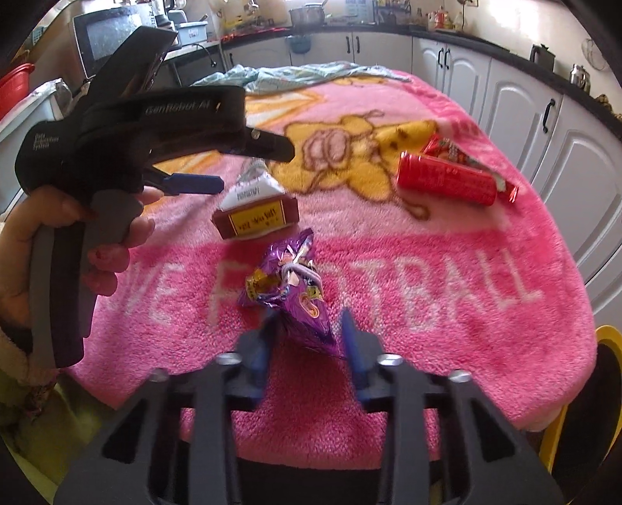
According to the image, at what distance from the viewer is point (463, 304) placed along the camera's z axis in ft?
0.410

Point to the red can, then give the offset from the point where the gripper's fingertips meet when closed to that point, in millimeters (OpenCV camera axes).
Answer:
[447, 181], offset (113, -98, 38)

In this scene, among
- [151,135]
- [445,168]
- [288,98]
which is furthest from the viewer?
[288,98]

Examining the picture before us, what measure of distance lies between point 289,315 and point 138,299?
5.44 inches

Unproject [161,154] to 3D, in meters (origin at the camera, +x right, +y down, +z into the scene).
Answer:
(-0.075, -0.052, 0.097)

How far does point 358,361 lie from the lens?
8.2cm

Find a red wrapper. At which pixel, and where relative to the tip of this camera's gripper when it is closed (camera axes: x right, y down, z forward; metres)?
(447,150), offset (0.139, -0.143, 0.065)

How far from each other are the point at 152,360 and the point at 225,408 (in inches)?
4.22

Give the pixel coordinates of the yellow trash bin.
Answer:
(603,350)

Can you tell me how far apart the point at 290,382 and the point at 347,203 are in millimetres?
137

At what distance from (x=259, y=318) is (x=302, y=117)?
0.955 ft

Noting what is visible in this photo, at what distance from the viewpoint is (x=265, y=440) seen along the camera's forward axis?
93 millimetres

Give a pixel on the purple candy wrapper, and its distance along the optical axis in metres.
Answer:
(296, 288), 0.109 metres

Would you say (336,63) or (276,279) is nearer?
(276,279)

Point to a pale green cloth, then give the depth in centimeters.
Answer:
[296,78], 44.2 centimeters

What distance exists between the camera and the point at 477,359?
0.337ft

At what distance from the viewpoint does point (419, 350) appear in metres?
0.114

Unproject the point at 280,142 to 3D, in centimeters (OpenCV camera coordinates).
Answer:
(-1.7, -6.8, 13.2)

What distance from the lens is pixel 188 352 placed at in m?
0.126

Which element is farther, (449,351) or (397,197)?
(397,197)

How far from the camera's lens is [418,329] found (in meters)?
0.122

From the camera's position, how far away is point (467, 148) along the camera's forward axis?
0.231 meters
